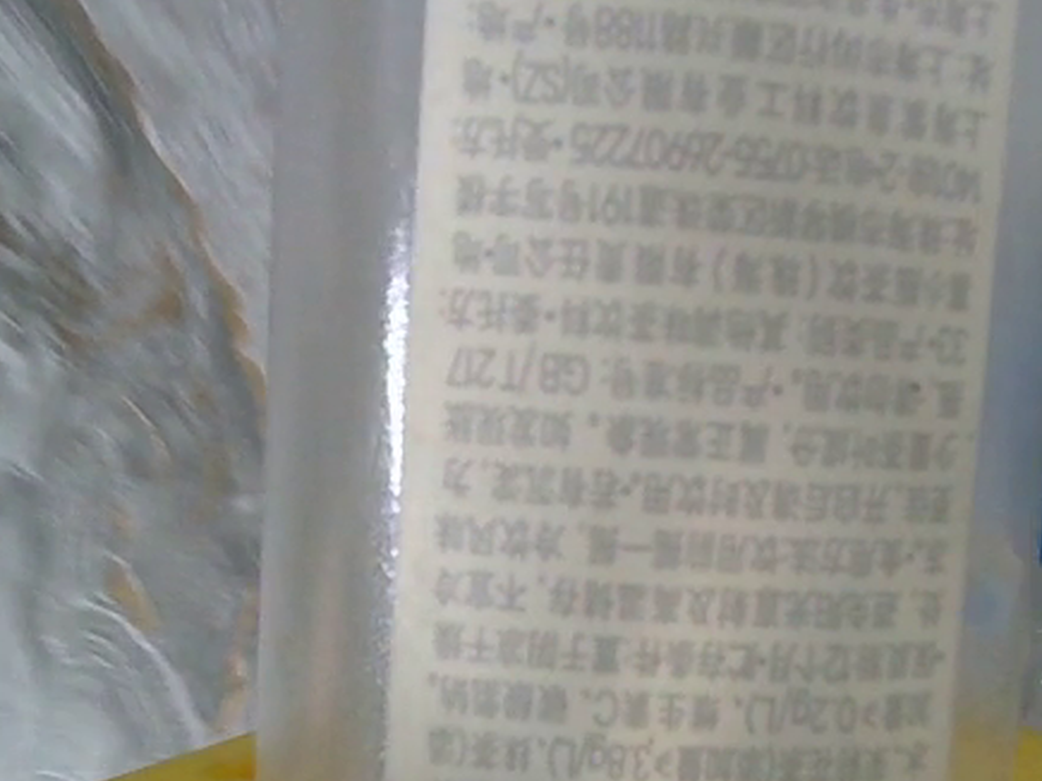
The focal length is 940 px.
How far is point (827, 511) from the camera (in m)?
0.061
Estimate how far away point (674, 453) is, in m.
0.060
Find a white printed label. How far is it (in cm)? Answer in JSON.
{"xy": [717, 87], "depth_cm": 5.9}
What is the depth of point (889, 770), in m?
0.062
